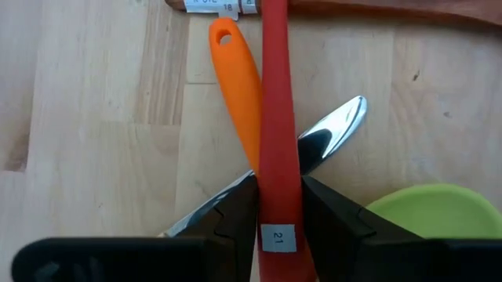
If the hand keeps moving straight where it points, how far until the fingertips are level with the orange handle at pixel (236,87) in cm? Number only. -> 1.2
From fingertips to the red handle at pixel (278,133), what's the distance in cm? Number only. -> 2.7
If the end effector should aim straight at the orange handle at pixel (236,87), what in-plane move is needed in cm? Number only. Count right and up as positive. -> -1.7, +4.0
